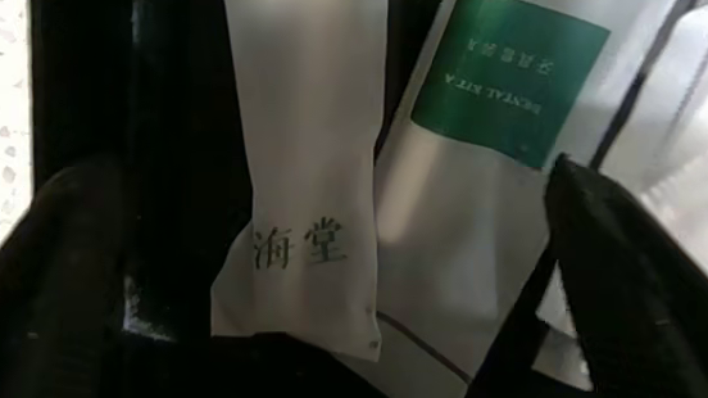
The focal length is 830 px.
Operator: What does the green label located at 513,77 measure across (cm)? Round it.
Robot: about 3 cm
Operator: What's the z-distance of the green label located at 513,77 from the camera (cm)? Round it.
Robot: about 15 cm
